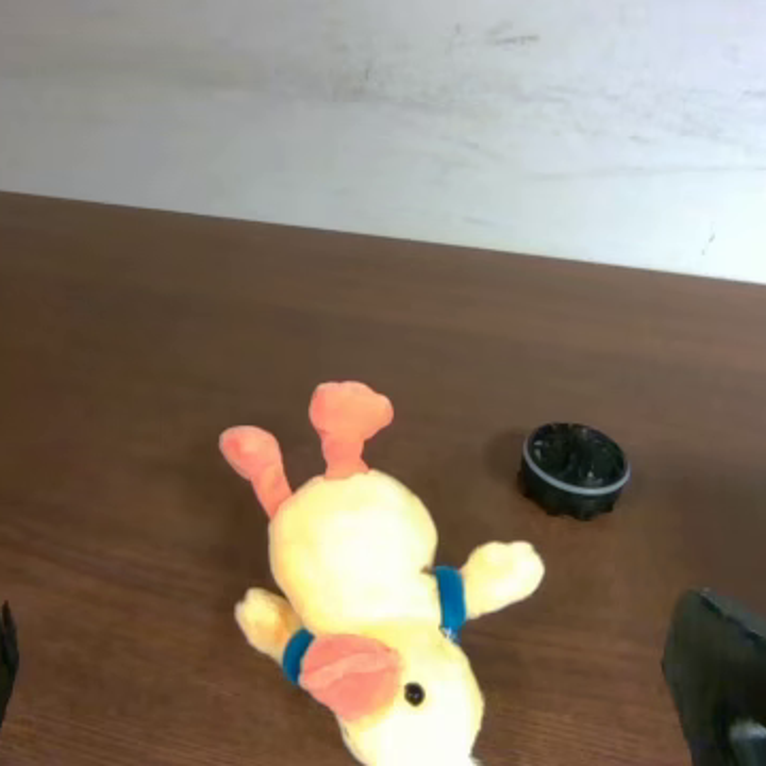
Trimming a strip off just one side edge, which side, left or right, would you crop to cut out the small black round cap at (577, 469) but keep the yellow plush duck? right
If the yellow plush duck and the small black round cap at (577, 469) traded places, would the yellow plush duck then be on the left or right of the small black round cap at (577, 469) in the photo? right
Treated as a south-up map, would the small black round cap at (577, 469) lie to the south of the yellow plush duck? yes
